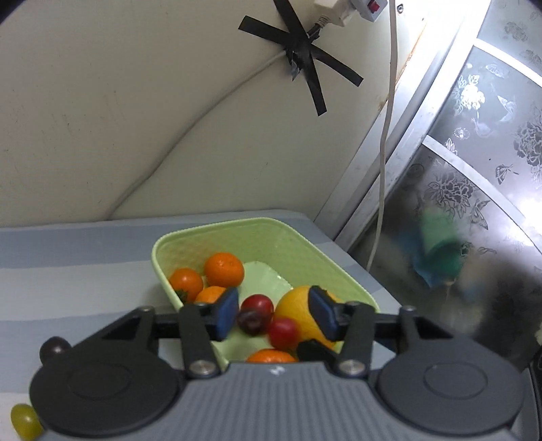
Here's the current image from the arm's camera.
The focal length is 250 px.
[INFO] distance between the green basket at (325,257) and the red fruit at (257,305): 10 cm
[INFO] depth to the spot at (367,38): 29 cm
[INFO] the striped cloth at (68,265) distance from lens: 18 cm
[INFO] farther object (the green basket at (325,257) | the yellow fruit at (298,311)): The green basket
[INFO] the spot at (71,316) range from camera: 15 cm
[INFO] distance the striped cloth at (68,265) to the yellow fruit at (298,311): 22 cm
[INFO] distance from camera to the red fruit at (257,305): 21 cm
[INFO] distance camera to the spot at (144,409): 4 cm
